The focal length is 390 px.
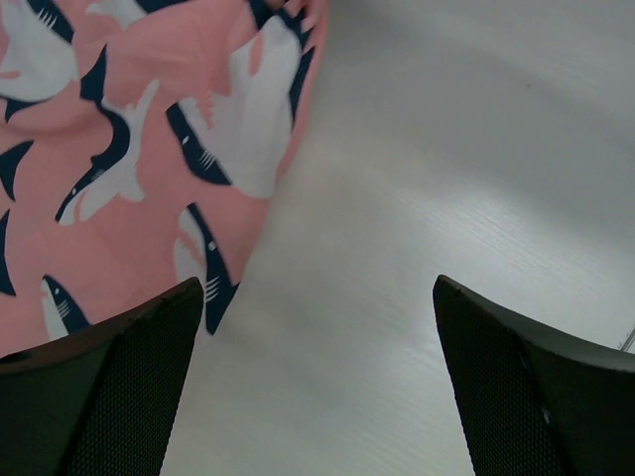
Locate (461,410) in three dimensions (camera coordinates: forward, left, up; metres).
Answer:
(0.122, -0.046, -0.055)

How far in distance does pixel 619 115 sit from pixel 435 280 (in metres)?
0.159

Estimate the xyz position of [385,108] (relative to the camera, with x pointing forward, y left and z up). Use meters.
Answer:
(0.257, -0.045, 0.086)

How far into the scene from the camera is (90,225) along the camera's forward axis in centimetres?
25.6

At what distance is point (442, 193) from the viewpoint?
0.825 feet

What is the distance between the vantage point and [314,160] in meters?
0.258

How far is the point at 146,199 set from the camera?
0.827ft

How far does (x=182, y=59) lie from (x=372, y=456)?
0.279m

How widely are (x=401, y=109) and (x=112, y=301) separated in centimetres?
22.5

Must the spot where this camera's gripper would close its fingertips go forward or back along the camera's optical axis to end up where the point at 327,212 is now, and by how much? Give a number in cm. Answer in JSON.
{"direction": "forward", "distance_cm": 10.6}

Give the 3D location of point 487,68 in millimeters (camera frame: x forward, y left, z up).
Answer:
(253, -112, 111)

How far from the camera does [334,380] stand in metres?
0.250

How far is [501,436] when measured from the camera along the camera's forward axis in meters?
0.096

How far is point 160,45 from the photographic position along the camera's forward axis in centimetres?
24.2

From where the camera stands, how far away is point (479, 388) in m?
0.109

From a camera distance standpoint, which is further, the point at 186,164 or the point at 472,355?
the point at 186,164

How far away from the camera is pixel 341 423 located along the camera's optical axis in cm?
24.8

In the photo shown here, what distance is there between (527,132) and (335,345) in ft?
0.609

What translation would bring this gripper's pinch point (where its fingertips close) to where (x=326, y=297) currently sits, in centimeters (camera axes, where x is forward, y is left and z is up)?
(10.4, -0.8, -2.0)

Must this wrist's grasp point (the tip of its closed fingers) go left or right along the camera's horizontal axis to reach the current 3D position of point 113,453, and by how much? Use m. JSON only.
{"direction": "left", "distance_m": 0.045}

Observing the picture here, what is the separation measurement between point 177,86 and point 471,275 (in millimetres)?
224

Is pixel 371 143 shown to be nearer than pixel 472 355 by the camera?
No

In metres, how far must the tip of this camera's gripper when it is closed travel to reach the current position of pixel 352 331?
0.112

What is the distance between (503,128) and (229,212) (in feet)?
0.606
